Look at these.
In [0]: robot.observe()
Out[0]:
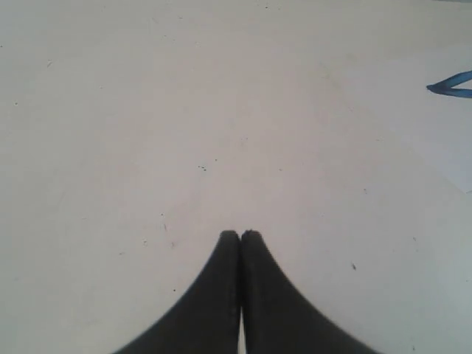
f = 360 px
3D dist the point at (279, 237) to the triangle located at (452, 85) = 321 millimetres.
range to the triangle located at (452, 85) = 438 millimetres.
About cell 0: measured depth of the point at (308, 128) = 363 millimetres.
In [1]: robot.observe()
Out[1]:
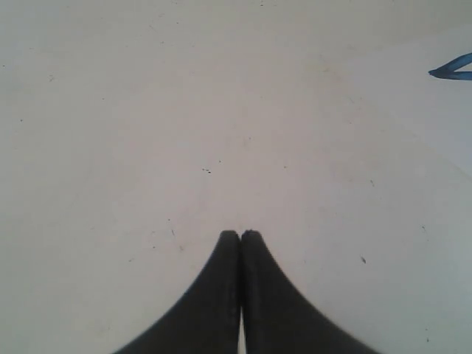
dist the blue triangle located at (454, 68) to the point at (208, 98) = 291 millimetres.
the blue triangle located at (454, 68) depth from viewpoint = 432 millimetres.
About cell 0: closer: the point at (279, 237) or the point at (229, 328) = The point at (229, 328).
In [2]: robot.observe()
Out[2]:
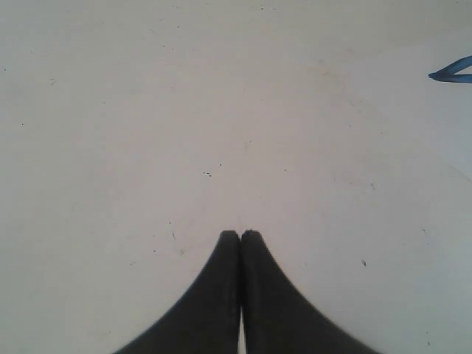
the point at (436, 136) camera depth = 347 millimetres.
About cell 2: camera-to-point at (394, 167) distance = 317 millimetres.
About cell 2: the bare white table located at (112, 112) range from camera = 386 millimetres.
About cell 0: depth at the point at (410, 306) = 233 millimetres.
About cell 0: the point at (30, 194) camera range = 281 millimetres.
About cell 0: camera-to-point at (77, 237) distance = 256 millimetres.
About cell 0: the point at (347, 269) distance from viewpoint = 249 millimetres.
